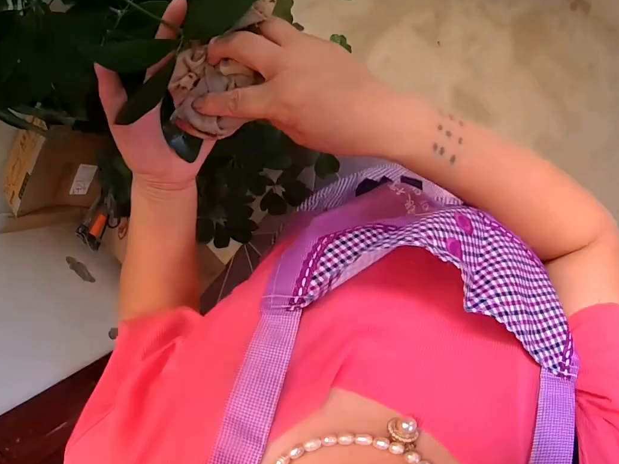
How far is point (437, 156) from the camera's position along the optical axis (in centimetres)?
23.7

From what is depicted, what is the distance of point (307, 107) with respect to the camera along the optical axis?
227 millimetres

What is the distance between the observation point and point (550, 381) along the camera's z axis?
16.6 cm

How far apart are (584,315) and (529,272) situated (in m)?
0.052

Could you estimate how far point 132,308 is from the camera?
33.1cm

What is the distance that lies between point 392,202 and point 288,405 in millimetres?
207

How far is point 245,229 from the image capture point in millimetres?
765

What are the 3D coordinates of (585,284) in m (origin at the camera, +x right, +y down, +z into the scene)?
(0.200, 0.044, 0.212)

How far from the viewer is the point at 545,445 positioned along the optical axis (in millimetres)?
138

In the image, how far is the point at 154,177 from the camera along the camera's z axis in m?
0.287

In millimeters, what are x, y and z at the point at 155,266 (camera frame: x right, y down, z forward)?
(-140, 34, 315)

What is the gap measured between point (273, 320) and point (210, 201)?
0.495 meters

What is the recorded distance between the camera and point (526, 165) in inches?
8.98

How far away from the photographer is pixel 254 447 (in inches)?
6.06

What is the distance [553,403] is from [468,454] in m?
0.056

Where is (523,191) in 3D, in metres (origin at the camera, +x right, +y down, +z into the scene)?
(0.154, -0.026, 0.232)
